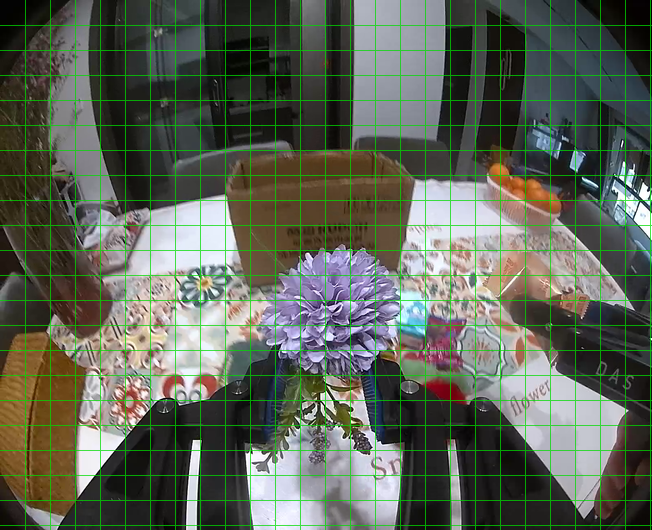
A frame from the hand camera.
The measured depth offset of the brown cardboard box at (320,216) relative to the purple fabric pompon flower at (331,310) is 21 centimetres.
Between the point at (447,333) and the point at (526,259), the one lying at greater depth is the point at (447,333).
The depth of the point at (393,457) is 19 centimetres.
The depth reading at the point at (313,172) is 39 centimetres.
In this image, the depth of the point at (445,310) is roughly 32 centimetres.
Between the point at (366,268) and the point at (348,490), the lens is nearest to the point at (366,268).
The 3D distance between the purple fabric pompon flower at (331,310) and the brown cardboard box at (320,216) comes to 22 centimetres.
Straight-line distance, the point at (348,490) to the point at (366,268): 21 centimetres.
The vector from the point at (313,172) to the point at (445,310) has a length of 30 centimetres.
